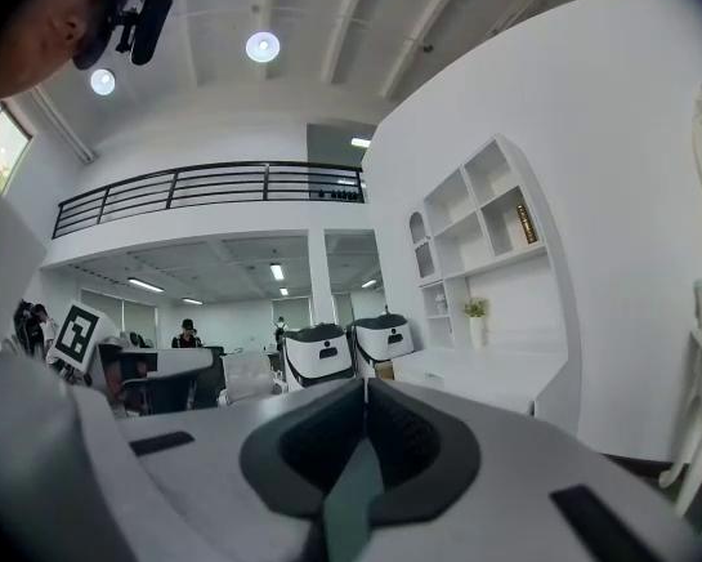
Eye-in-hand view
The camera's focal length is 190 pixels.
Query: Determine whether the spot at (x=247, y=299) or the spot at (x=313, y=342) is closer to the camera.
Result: The spot at (x=313, y=342)
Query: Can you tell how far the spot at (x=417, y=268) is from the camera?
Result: 1.54 m
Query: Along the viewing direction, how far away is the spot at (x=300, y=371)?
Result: 1.49 m
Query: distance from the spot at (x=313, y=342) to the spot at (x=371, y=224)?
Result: 2.05 m
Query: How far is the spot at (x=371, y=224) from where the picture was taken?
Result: 2.94 m
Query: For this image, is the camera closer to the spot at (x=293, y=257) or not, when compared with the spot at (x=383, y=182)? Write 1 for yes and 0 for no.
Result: 0
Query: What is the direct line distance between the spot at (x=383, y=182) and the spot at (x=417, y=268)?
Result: 1.58 m
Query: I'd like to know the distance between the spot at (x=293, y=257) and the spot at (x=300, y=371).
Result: 3.00 m
